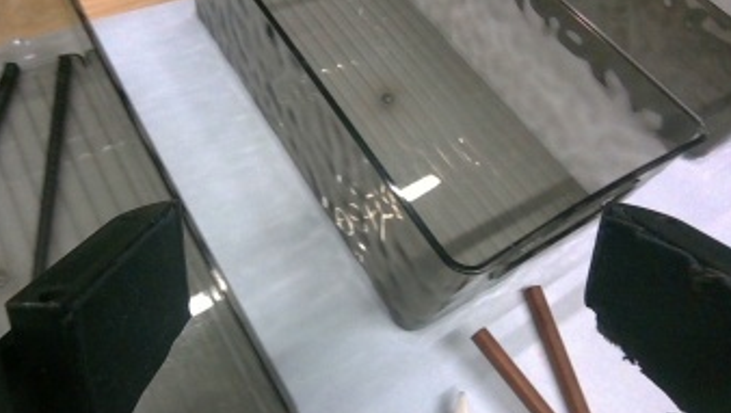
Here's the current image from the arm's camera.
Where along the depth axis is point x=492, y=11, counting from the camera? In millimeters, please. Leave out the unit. 297
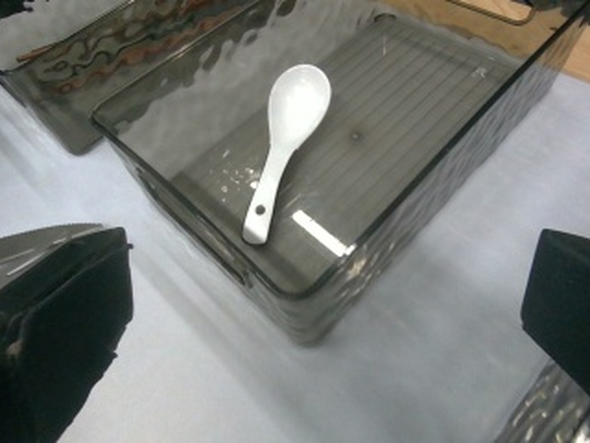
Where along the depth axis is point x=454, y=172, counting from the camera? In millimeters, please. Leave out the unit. 210
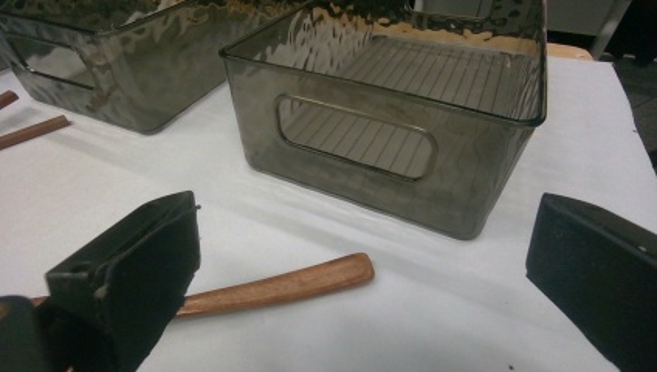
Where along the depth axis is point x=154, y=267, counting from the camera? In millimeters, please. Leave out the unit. 64
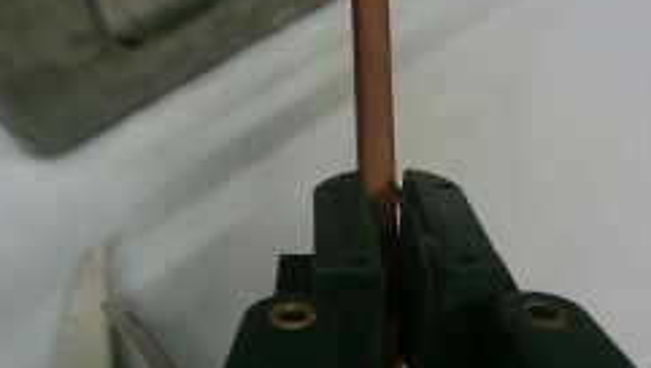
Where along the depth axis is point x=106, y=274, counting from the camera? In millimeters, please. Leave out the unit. 158
